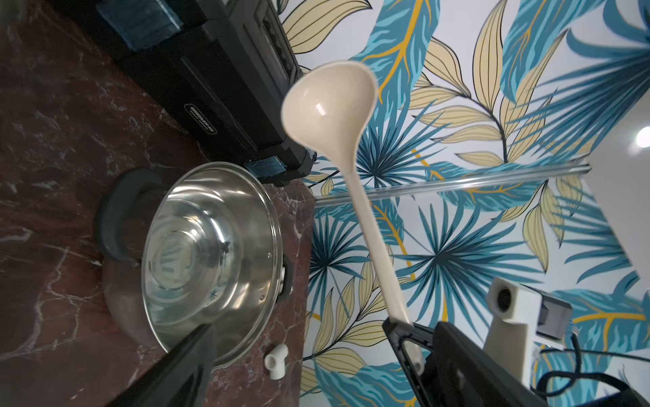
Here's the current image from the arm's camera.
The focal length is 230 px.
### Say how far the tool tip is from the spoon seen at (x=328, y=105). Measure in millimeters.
My estimate: 180 mm.

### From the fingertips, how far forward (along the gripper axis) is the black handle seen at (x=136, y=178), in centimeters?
13.6 cm in the pointing direction.

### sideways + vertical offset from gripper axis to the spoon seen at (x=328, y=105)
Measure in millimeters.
Move the gripper 4 mm right and 68 mm up.

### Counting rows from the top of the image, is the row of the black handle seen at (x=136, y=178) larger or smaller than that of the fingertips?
The row number is smaller for the black handle seen at (x=136, y=178).

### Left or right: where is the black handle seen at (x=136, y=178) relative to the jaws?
It's left for the black handle seen at (x=136, y=178).

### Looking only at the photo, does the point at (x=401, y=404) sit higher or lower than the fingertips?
The point at (x=401, y=404) is lower in the photo.

